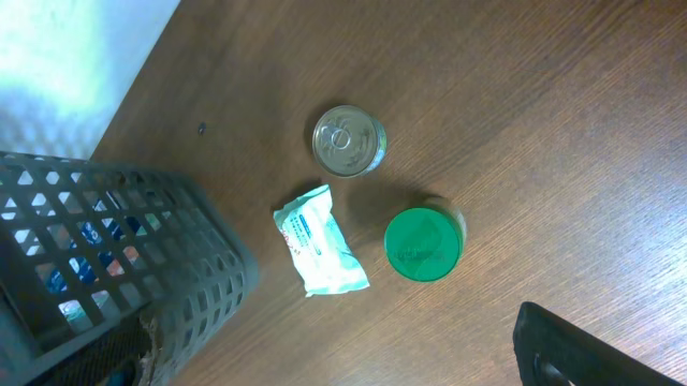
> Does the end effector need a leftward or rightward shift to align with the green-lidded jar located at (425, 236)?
right
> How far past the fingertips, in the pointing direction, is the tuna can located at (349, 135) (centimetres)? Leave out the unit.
29
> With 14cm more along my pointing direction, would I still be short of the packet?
yep
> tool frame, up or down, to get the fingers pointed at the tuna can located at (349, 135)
down
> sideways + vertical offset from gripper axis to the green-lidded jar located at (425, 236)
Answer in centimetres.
right by 7, down by 9
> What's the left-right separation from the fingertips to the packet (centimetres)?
left by 2
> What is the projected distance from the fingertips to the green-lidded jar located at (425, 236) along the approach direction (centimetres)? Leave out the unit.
18
